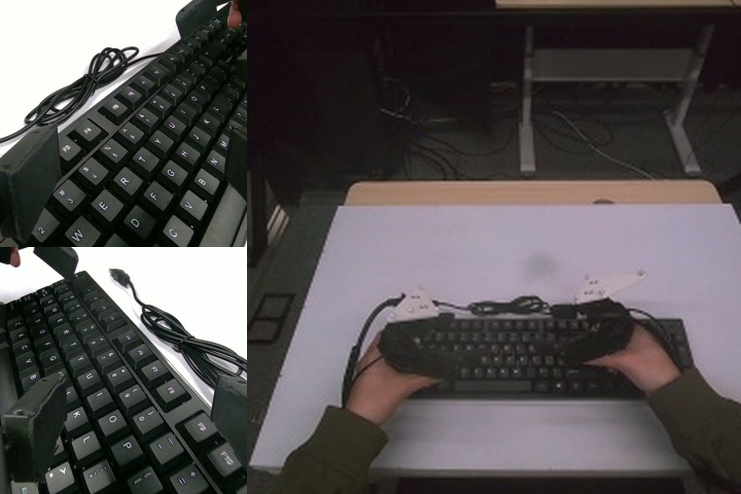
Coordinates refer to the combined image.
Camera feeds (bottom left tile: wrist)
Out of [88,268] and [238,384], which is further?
[88,268]

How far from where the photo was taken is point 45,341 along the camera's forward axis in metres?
0.19

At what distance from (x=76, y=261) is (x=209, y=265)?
0.540 feet

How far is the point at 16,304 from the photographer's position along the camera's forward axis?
0.23 meters

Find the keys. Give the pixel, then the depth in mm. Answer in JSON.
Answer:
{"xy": [113, 421], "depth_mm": 132}

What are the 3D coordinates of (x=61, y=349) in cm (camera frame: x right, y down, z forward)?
(-5.1, -1.7, 18.3)

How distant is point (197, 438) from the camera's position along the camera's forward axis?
0.12 meters

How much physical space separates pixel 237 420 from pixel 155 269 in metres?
0.24

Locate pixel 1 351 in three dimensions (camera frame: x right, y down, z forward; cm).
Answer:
(-10.7, -1.7, 19.1)

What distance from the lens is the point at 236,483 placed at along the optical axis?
105mm

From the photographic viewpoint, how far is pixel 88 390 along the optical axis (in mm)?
151

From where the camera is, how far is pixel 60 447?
128 mm

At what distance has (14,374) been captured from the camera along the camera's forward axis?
17.4cm

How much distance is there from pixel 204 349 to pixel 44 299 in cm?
16.5

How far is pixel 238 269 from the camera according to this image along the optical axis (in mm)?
248

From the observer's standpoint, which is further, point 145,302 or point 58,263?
point 145,302

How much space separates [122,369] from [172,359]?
0.162ft

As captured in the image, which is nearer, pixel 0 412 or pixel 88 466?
pixel 88 466

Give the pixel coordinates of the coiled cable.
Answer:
[194,344]
